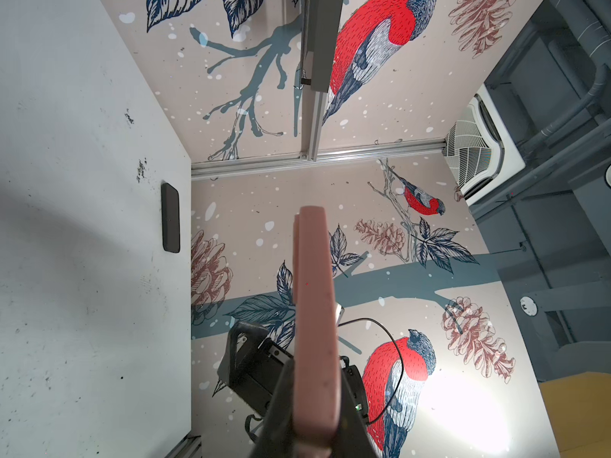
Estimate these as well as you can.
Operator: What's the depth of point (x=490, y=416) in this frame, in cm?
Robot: 70.3 cm from the camera.
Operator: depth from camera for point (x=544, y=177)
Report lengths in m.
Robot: 1.858 m, roughly.
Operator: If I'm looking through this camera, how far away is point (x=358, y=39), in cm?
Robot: Looks like 60.1 cm.
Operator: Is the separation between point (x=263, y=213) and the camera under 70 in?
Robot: yes
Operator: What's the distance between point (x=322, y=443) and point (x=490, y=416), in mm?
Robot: ~920 mm
